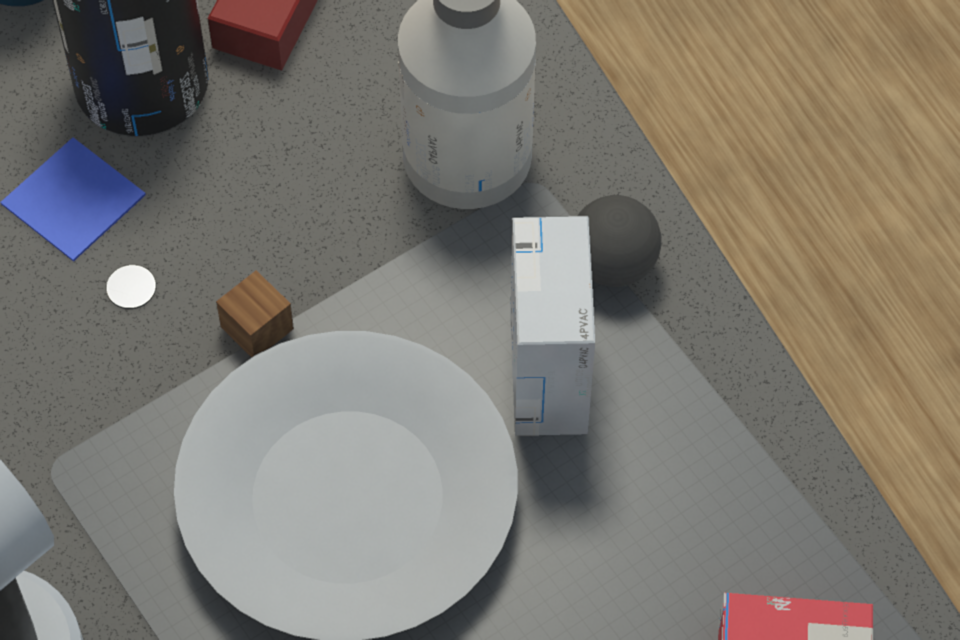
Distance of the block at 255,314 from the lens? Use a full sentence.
The range from the camera to the block at 255,314 is 118.2 cm.

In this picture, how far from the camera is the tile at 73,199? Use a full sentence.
The estimated depth of the tile at 73,199 from the camera is 123.9 cm.

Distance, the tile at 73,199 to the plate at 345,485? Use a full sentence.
The distance from the tile at 73,199 to the plate at 345,485 is 20.3 cm.

